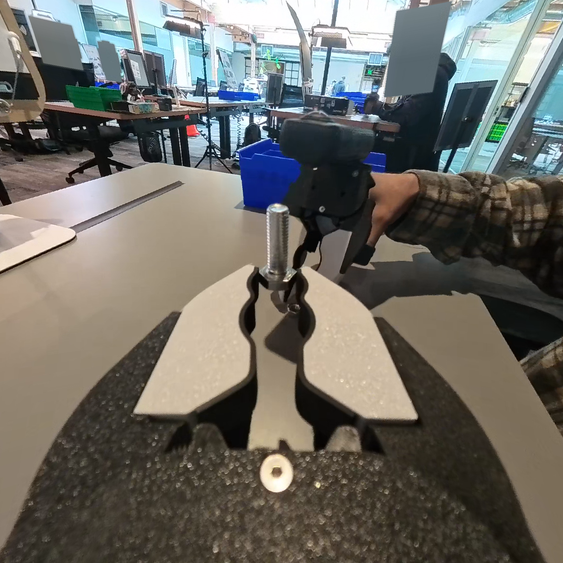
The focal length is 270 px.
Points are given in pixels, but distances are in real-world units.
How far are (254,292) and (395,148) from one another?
6.713 feet

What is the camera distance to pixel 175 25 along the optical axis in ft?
8.006

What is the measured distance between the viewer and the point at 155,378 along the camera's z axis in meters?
0.070

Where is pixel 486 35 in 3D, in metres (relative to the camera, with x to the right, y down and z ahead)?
(3.488, -4.190, 4.720)

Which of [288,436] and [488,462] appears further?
[288,436]

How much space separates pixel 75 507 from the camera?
4.6cm

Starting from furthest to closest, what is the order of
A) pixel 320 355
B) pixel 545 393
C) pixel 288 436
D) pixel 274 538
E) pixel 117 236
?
pixel 117 236, pixel 545 393, pixel 288 436, pixel 320 355, pixel 274 538

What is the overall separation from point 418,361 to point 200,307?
0.238 ft

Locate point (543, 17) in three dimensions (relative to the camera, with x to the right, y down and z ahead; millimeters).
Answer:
(3206, -3222, 3398)

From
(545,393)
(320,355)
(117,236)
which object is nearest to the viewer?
(320,355)

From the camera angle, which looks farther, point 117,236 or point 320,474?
point 117,236

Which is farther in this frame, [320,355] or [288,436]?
[288,436]

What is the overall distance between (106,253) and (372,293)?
359 millimetres

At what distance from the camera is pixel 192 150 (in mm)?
4415

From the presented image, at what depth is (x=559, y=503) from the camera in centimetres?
16.7

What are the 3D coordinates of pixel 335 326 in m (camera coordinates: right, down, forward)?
(0.018, 0.015, 0.089)

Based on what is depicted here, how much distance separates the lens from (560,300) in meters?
1.708

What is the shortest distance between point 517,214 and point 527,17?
5867 millimetres

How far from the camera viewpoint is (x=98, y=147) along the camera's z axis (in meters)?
2.155

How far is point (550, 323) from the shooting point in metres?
0.400

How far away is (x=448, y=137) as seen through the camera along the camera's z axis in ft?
4.898

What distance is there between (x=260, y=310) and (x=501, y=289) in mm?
2058

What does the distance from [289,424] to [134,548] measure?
0.559ft
